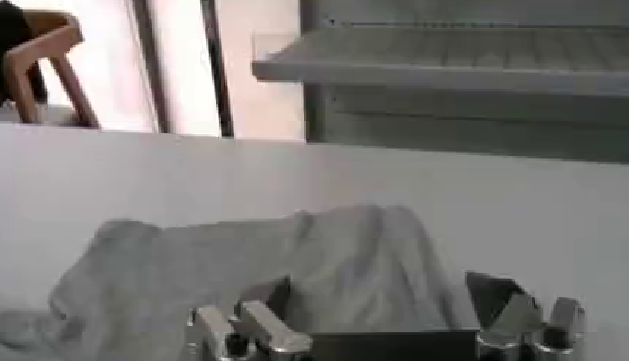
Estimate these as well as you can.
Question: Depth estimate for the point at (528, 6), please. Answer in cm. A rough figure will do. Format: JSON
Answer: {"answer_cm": 107}

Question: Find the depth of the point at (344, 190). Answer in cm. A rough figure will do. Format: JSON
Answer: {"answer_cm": 30}

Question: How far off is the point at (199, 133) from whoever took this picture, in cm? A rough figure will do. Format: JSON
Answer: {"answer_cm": 185}

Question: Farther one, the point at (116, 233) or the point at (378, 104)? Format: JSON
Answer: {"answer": "point at (378, 104)"}

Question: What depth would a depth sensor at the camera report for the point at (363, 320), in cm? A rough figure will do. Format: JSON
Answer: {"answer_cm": 20}

